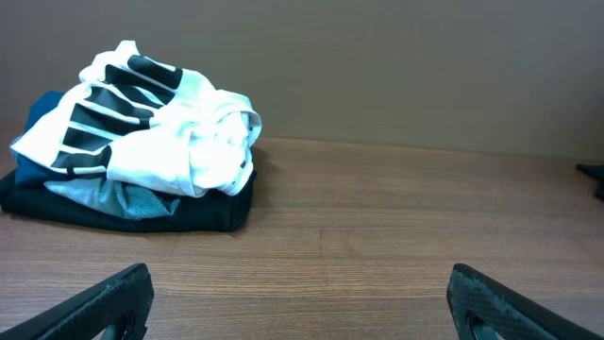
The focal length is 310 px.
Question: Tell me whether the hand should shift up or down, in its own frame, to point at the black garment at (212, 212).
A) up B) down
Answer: B) down

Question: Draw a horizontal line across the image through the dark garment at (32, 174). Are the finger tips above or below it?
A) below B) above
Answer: A) below

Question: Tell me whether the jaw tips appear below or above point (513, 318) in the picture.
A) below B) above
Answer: B) above

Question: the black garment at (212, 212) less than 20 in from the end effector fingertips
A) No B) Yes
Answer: B) Yes

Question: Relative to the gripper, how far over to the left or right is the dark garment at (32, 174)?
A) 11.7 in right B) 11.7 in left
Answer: B) 11.7 in left

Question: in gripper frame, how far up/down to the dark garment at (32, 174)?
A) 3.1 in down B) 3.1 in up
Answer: A) 3.1 in down

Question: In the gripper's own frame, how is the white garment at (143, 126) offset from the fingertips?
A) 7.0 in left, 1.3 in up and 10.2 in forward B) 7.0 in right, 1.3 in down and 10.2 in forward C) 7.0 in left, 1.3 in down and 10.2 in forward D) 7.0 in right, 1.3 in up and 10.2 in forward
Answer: C) 7.0 in left, 1.3 in down and 10.2 in forward

